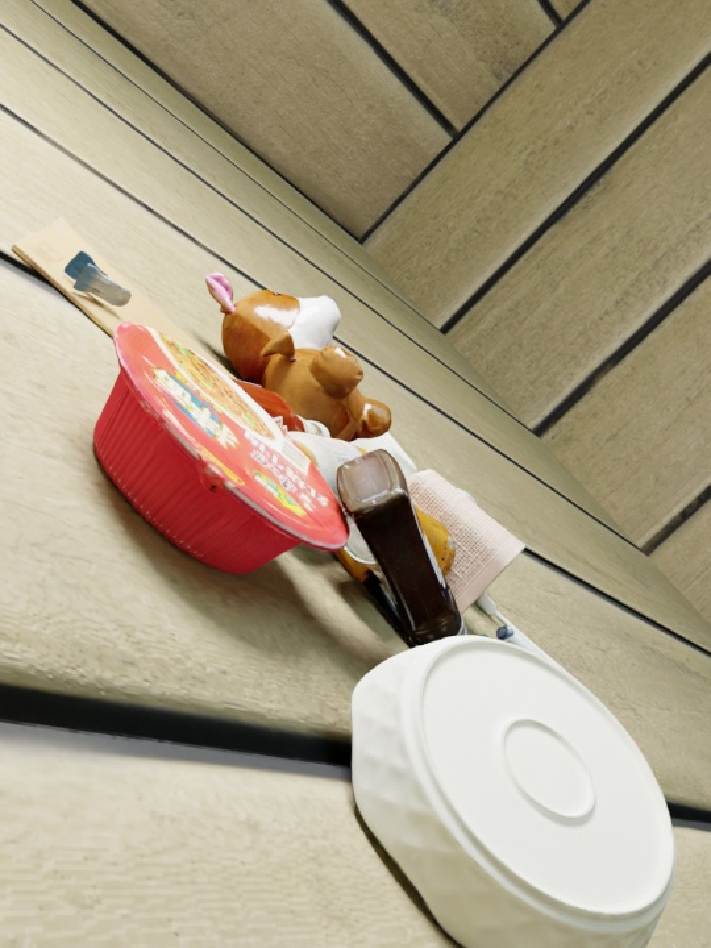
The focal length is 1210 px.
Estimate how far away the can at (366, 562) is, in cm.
92.6
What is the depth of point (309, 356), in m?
1.058
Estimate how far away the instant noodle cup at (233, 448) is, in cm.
75.1
